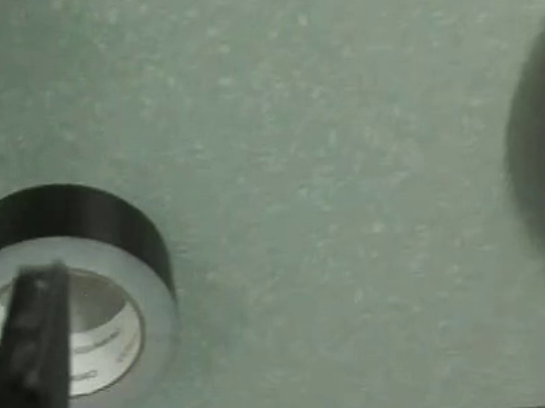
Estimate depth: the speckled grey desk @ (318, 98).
49 centimeters
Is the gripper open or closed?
It can't be told for sure, because the photo doesn't clearly show both jaws.
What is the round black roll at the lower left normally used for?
It is adhesive tape, normally used for sticking, sealing or binding things together.
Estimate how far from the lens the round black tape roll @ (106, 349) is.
52 centimeters
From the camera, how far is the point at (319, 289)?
55 centimeters
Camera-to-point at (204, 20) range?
46 centimeters
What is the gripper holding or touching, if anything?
Nothing is clearly held; a dark gripper part overlaps the tape roll in the view, but it isn't clear whether they touch.
